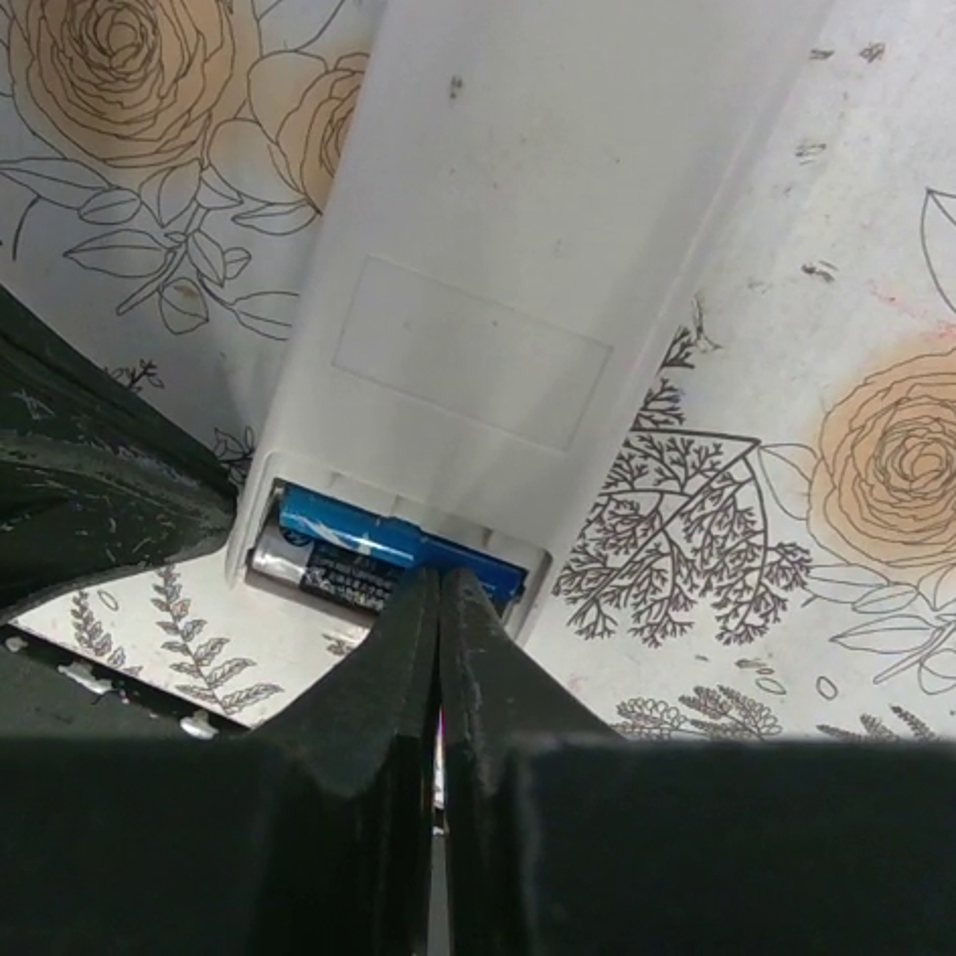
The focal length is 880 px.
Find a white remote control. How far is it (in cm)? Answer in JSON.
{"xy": [531, 248], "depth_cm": 12.1}
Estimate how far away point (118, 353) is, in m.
0.15
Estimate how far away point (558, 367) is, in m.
0.13
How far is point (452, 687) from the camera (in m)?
0.09
